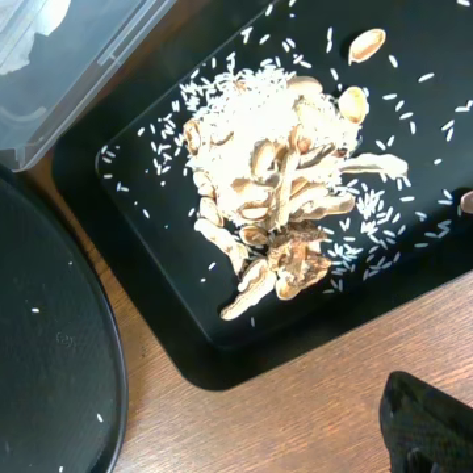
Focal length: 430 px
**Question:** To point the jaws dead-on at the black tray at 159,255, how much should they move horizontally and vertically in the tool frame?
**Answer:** left 0.014 m; down 0.065 m

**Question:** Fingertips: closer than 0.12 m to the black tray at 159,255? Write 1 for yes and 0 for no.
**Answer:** 0

